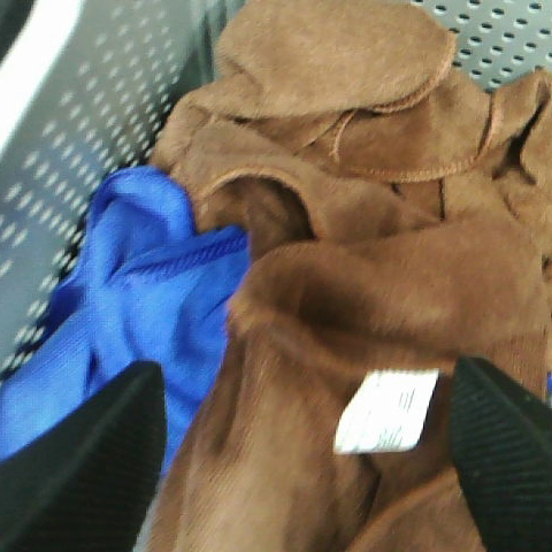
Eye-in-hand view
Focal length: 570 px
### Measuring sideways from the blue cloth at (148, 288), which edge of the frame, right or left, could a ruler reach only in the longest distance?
Right.

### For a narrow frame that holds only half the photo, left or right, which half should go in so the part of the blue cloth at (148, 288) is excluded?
Right.

